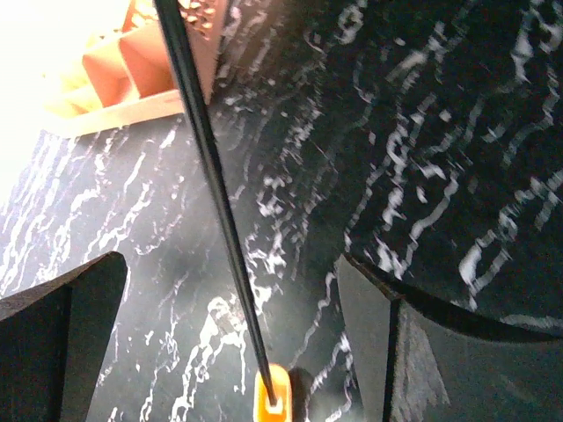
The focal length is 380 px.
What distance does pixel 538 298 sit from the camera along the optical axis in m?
0.256

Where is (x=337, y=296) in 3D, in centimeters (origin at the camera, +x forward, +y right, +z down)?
(32.0, 4.5, 7.1)

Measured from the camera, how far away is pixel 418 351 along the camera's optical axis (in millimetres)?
82

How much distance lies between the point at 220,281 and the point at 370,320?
0.942ft

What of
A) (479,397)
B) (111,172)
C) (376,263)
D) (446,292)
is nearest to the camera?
(479,397)

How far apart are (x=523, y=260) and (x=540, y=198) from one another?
1.74 inches

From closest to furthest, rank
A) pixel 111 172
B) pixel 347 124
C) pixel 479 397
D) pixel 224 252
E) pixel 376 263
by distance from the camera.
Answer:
1. pixel 479 397
2. pixel 376 263
3. pixel 347 124
4. pixel 224 252
5. pixel 111 172

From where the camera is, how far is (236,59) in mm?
463

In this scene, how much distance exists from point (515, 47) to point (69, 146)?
615mm

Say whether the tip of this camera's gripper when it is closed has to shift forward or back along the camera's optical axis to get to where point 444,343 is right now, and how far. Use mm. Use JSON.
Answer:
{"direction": "back", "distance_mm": 76}

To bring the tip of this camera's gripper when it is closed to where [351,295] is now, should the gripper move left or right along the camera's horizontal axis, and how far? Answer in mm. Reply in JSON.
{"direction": "right", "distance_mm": 44}

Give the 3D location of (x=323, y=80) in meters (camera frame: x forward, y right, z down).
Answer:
(0.390, 0.041, -0.131)

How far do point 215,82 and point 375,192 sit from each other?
25.9 cm

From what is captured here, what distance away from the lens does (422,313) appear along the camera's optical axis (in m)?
0.085

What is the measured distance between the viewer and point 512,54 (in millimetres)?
308

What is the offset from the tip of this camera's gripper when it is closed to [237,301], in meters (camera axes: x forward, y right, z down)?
(0.217, -0.022, 0.069)

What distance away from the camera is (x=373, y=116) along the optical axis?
35.1 cm

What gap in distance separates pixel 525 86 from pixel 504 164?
6.2 cm

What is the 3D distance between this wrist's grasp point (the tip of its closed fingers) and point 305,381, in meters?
0.208

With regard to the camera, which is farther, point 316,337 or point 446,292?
point 316,337

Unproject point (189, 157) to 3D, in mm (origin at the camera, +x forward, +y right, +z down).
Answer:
(455, -112, -64)

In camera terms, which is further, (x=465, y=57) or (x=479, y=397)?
(x=465, y=57)

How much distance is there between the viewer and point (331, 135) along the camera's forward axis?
0.366 meters

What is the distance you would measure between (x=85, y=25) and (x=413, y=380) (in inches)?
27.81

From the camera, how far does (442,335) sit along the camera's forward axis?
0.072 m

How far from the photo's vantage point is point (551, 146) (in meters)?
0.277
